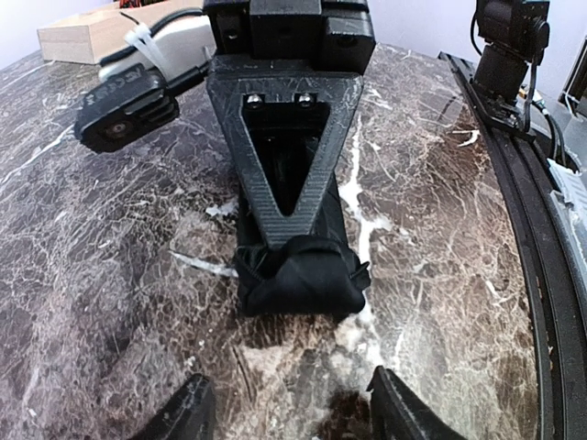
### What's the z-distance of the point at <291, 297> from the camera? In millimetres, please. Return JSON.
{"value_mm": 104}

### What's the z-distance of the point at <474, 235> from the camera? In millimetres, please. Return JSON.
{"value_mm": 161}

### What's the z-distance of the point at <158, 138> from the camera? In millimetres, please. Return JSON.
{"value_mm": 197}

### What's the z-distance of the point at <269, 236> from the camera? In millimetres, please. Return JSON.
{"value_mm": 120}

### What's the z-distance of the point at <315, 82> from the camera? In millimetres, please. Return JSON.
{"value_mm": 120}

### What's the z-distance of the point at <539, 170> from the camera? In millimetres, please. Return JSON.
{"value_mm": 225}

